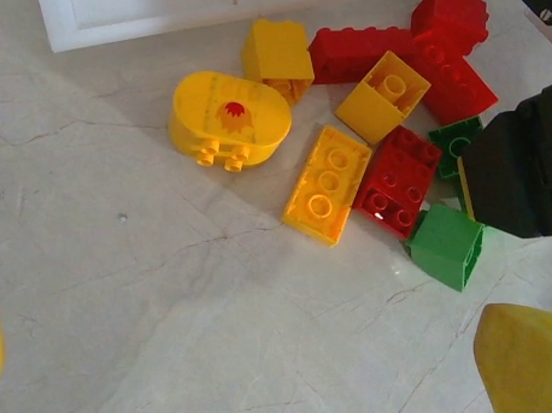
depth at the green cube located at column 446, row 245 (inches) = 9.8
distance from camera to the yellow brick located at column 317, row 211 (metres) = 0.258
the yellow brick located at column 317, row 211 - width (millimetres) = 31
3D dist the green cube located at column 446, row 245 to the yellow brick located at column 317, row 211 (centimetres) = 7.0
